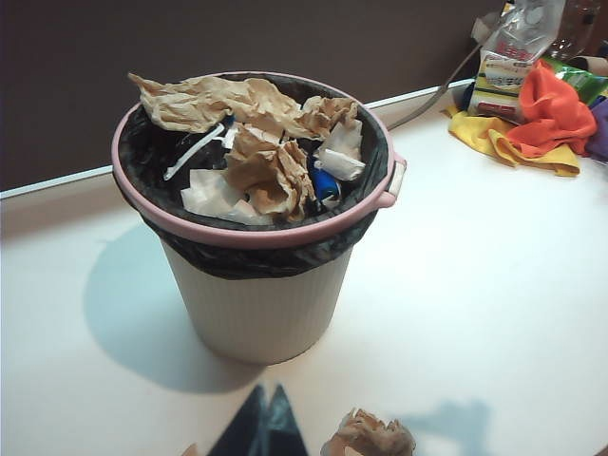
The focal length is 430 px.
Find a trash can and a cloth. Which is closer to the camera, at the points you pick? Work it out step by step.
Trash can: pixel (260, 287), depth: about 38.0 cm
Cloth: pixel (560, 119), depth: about 83.7 cm
Comparison: 38.0 < 83.7
Answer: trash can
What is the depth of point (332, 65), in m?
0.81
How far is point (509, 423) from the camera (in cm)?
48.7
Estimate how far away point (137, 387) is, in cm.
49.2
